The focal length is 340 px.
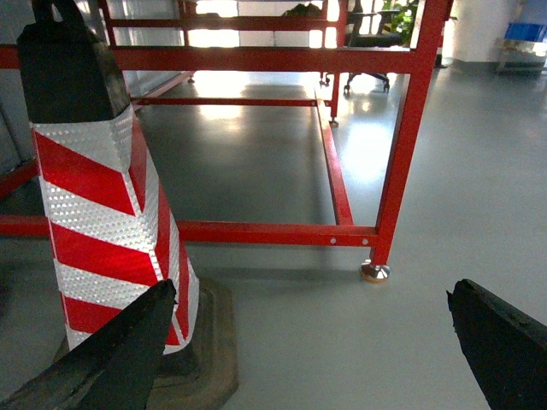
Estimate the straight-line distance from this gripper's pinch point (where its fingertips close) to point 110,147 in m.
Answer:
0.432

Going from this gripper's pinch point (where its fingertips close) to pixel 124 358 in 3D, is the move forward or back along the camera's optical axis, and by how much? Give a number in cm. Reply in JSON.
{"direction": "back", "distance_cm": 3.0}

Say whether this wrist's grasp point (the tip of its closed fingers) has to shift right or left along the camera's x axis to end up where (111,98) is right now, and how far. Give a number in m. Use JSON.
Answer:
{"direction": "left", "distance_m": 0.227}

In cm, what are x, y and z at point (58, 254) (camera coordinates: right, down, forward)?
(-32.4, 6.2, 49.7)

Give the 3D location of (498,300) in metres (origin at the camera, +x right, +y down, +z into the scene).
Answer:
(0.057, 0.023, 0.089)

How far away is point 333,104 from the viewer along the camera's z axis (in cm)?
198.2

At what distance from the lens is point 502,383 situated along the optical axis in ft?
0.265

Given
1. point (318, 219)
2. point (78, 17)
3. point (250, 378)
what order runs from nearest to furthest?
1. point (78, 17)
2. point (250, 378)
3. point (318, 219)

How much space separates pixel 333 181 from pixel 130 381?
3.437ft

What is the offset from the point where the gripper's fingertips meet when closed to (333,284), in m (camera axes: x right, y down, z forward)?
(0.132, 0.167, 0.796)

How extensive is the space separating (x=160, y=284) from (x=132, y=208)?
43.2cm

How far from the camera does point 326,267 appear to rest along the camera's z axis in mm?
954

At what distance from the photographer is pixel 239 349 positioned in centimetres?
72.7

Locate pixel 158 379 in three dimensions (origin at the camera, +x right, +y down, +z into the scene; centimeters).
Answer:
(-22.3, 30.9, 62.6)

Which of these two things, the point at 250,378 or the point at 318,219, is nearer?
the point at 250,378

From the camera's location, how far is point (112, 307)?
54.5 centimetres

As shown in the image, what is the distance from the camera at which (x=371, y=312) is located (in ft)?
2.686

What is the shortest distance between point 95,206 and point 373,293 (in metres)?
0.670

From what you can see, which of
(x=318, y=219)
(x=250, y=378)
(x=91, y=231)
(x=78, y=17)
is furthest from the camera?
(x=318, y=219)

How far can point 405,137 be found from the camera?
2.286 ft

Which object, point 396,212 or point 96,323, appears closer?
point 96,323

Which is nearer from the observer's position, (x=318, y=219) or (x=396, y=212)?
(x=396, y=212)

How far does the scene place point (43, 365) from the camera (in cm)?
69.0

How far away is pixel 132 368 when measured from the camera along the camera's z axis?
0.246ft

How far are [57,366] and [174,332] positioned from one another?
22.64 inches

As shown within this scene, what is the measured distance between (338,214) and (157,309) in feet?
2.836

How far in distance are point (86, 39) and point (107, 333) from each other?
1.485 ft
